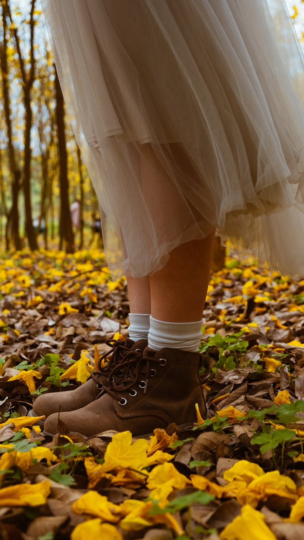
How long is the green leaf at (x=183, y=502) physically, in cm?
Based on the photo, the length of the green leaf at (x=183, y=502) is estimated at 7.6cm.
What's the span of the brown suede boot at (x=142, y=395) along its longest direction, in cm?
In the real world, the longest dimension of the brown suede boot at (x=142, y=395) is about 25.2cm.
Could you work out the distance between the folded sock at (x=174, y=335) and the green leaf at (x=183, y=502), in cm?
A straight line from the folded sock at (x=174, y=335) to the green leaf at (x=183, y=502) would be 33.7cm long.
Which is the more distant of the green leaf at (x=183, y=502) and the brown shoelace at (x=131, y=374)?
Of the green leaf at (x=183, y=502) and the brown shoelace at (x=131, y=374), the one sitting further away is the brown shoelace.
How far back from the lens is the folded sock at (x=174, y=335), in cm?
Seen from the camera, the folded sock at (x=174, y=335) lies at a depth of 104.8cm.
